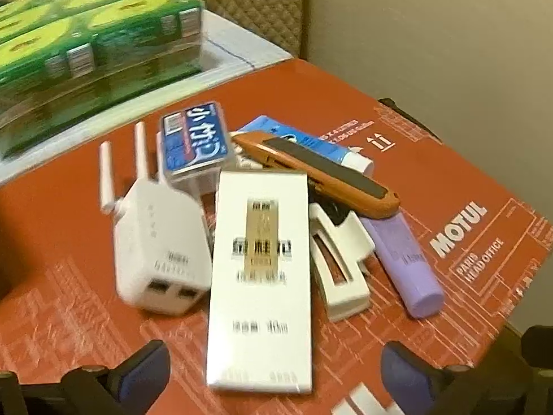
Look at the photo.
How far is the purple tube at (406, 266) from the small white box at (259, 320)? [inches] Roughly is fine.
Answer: 5
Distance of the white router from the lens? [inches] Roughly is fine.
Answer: 10
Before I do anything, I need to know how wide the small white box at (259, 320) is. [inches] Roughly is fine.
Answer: 2
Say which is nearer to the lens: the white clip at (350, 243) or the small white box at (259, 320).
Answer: small white box
